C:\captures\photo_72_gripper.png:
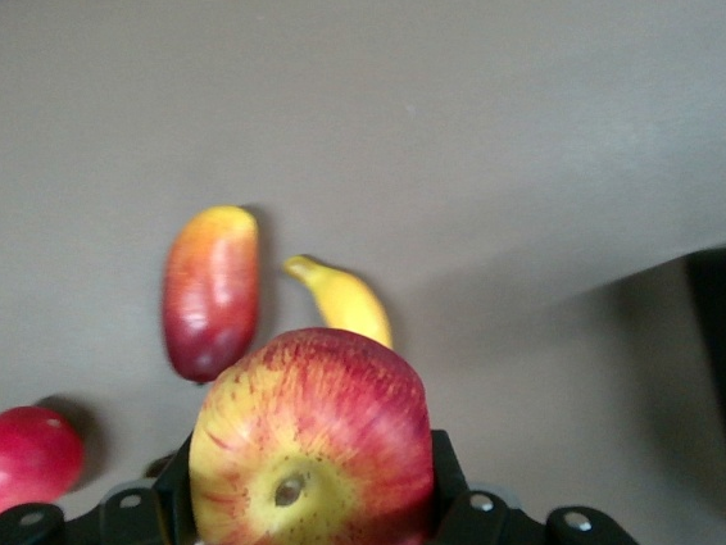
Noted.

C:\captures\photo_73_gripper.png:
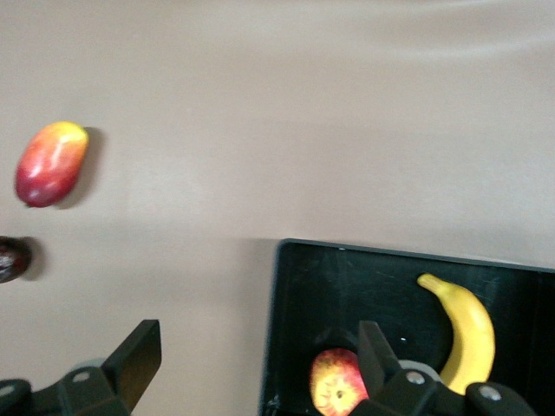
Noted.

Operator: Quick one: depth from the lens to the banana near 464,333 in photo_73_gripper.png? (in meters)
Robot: Approximately 0.372 metres.
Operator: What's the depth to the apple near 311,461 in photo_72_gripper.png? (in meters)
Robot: I'd estimate 0.118 metres.
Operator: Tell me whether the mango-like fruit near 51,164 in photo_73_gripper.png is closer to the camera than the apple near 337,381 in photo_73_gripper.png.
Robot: No
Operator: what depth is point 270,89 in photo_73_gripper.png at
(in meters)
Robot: Estimated at 0.430 metres.
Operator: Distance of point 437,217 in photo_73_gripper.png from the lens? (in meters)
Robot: It's roughly 0.409 metres from the lens.
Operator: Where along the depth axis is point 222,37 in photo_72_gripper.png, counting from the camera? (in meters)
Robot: It's about 0.363 metres away.
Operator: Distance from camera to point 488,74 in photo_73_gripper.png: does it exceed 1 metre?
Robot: No
